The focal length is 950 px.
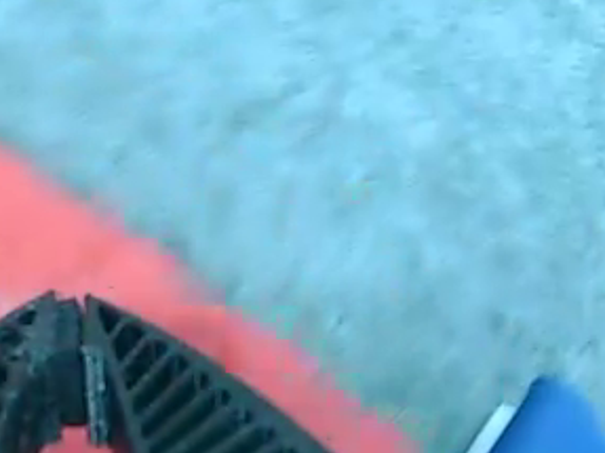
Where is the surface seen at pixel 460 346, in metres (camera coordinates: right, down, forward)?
(0.033, 0.025, 0.214)

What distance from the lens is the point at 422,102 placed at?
8.45 inches

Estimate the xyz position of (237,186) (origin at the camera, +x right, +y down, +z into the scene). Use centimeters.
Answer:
(-1.3, -0.8, 19.7)

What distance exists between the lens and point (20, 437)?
4.28 inches

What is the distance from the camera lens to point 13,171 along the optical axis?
177mm

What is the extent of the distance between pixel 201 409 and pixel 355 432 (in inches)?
3.74

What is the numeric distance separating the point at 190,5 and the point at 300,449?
0.119 metres

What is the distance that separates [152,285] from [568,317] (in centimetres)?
9.5

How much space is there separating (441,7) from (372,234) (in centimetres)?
5.4

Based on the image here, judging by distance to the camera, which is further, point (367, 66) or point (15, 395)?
point (367, 66)

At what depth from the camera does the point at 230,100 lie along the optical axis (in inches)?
7.79

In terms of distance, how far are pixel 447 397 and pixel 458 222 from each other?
0.037 meters

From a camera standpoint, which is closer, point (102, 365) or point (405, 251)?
point (102, 365)

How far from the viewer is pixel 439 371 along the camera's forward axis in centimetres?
21.1

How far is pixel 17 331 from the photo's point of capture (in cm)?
12.4

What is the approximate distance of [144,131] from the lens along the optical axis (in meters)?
0.190

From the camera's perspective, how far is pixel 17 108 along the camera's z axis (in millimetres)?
180

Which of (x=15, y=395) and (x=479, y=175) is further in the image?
(x=479, y=175)

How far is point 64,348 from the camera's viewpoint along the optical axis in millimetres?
123

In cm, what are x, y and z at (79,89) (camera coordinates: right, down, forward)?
(-4.4, -2.7, 18.6)

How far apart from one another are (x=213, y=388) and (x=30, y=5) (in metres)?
0.104
